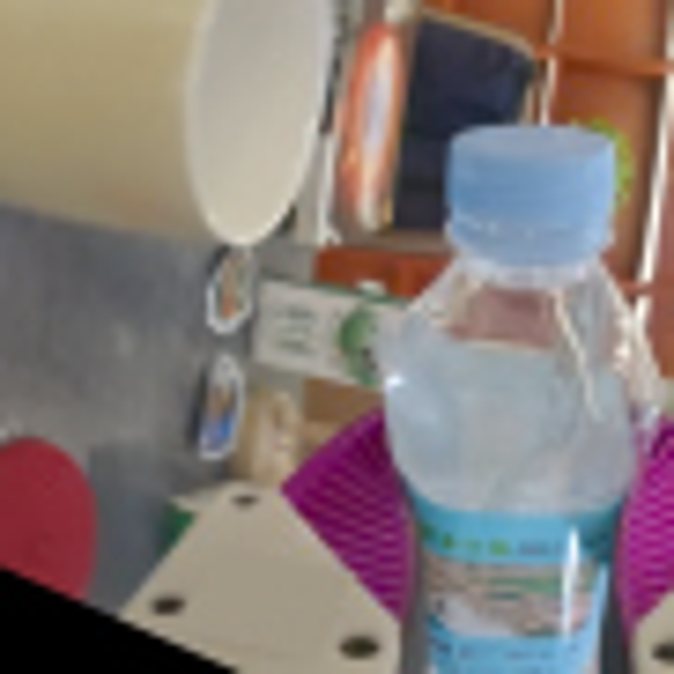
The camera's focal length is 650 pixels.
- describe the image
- A wrist camera view shows a clear plastic bottle with a blue cap between purple ribbed gripper fingers, with a large cream cylindrical object at upper left and a cluttered orange-brown background.
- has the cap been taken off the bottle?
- No, the cap is still on.
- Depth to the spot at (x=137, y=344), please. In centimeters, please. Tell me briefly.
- Roughly 27.5 cm from the viewpoint.
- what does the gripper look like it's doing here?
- grasping or reaching for a bottle
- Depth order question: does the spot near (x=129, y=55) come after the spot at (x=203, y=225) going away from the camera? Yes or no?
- no
